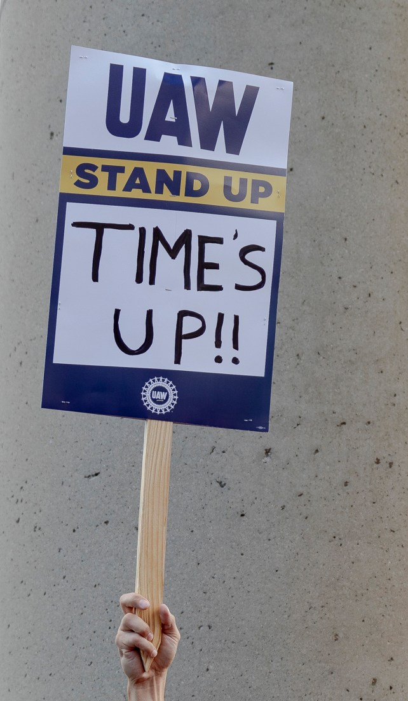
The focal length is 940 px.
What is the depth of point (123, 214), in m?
1.463
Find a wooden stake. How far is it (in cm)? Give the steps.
Pixel: (154, 524)
Edges: (147, 669), (157, 421)
Size in the image = √((157 − 147)² + (669 − 421)²) = 248 px
Actual size ≈ 37.2 cm
Depth = focal length × actual size ÷ size in the image = 940 × 37.2 ÷ 248 = 141.0 cm
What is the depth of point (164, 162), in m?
1.478
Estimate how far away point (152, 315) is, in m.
1.458
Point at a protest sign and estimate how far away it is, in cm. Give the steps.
Pixel: (168, 261)
Edges: (147, 665), (172, 64)
Size in the image = √((172 − 147)² + (665 − 64)²) = 602 px
Actual size ≈ 93.9 cm
Depth = focal length × actual size ÷ size in the image = 940 × 93.9 ÷ 602 = 146.6 cm
